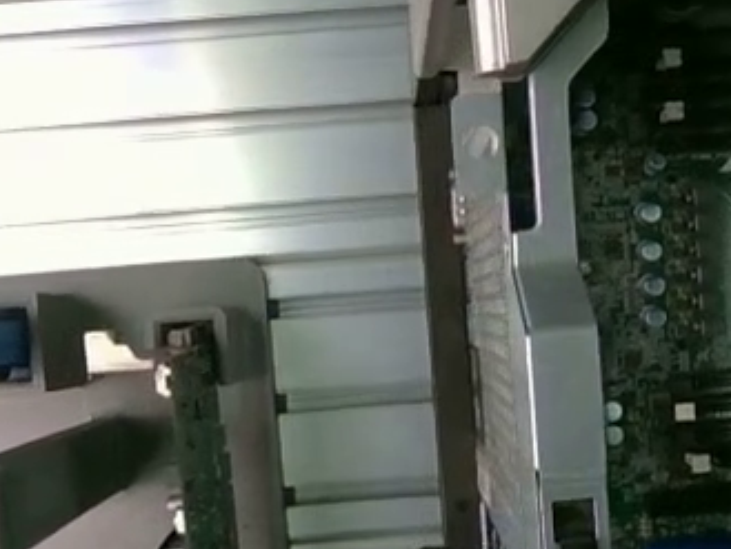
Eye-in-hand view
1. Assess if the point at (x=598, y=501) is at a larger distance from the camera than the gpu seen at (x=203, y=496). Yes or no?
No.
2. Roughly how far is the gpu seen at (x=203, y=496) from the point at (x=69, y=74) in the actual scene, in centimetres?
19.1
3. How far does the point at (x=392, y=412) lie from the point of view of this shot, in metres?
0.369
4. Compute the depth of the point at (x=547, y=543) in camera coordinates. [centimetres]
19.9
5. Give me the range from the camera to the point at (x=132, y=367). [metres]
0.370
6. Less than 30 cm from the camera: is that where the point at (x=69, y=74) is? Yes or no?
No.
